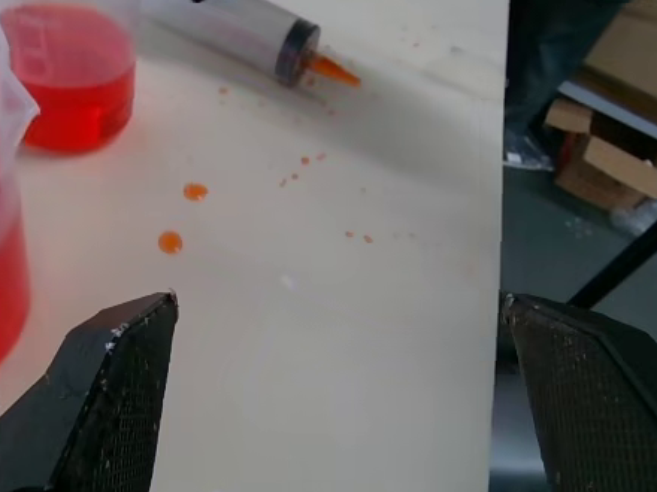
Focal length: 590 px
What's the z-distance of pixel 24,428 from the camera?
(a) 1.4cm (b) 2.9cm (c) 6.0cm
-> c
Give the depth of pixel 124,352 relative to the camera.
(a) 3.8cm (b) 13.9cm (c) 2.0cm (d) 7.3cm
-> d
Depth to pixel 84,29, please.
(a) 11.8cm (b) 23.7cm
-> b
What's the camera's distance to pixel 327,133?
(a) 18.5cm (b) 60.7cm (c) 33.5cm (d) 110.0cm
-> c
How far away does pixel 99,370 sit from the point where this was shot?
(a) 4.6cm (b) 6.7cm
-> b
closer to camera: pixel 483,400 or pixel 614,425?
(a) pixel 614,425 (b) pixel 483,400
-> a
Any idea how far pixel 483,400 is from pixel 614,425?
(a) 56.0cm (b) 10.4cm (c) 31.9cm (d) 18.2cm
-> d
